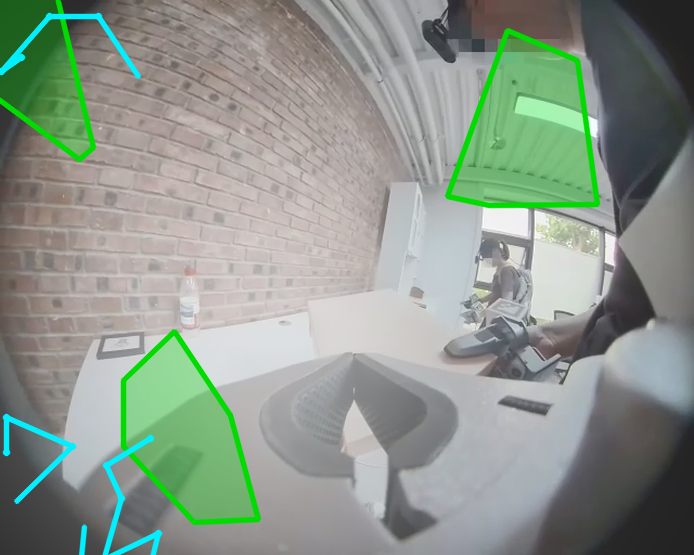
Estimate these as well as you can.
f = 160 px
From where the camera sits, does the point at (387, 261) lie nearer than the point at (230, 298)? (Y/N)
N.

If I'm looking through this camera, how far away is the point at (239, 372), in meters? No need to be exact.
0.36

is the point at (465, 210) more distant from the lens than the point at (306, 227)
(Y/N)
Y.

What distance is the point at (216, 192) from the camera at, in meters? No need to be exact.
0.43

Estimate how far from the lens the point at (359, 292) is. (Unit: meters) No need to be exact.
1.48

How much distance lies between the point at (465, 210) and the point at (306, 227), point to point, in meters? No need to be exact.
2.53

